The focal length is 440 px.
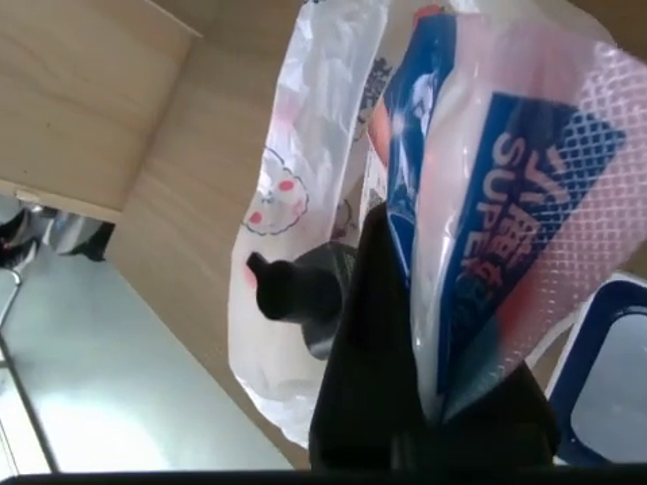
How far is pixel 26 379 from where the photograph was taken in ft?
7.798

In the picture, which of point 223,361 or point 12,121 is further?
point 12,121

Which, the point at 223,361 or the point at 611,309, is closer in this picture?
the point at 611,309

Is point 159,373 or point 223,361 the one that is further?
point 159,373

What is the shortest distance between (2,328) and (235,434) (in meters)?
2.042

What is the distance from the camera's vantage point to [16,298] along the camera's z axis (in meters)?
2.711

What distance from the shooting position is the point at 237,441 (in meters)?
1.417

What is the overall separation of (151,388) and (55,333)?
0.886 m

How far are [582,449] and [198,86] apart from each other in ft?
1.835

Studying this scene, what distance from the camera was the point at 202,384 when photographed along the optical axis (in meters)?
1.581

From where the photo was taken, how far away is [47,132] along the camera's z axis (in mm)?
557

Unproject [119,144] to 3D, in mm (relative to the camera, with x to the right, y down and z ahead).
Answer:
(-269, -130, 609)

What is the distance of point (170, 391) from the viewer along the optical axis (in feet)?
5.476

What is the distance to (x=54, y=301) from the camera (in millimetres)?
2413

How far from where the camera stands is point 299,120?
12.36 inches

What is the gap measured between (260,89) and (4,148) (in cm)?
30.7

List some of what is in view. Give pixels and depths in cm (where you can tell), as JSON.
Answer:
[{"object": "bag", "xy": [282, 202], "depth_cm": 36.0}, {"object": "packet", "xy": [512, 214]}]

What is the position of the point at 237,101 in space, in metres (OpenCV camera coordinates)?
(-0.097, -0.163, 0.518)
